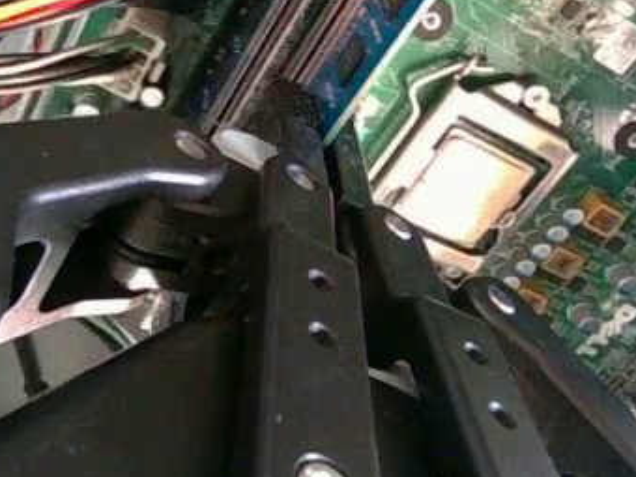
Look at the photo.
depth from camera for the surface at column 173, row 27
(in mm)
Its depth is about 184 mm.
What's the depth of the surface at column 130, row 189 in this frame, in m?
Close to 0.102 m.
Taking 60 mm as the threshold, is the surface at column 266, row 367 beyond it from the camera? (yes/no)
yes
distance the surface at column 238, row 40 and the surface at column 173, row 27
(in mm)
About 18 mm, straight-line.
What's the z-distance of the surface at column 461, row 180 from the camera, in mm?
The depth is 223 mm.
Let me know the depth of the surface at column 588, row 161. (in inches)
Close to 9.0 in.
